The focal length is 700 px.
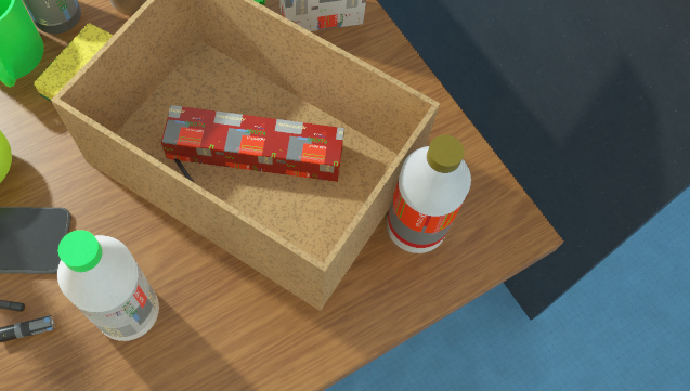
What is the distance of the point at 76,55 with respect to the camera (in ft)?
2.552

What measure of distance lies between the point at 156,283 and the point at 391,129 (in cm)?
28.8

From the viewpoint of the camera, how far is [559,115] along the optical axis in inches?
40.25

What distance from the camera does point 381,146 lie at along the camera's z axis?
0.778m

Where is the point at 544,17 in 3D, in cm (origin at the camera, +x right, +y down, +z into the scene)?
(26.5, -23.6, 95.3)

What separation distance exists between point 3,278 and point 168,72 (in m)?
0.284

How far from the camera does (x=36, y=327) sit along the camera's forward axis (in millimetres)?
659

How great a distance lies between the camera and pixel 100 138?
65.0 cm

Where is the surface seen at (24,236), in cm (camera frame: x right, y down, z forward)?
(-32.4, 4.2, 70.2)

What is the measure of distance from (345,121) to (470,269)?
0.212 meters

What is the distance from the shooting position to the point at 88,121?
0.636 meters

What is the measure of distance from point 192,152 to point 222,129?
0.130 feet

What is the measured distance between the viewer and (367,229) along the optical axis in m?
0.685

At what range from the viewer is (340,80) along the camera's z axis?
0.722 m

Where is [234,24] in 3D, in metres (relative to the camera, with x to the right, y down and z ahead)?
(-0.117, -0.182, 0.752)

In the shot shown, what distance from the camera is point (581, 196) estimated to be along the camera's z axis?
1068 mm
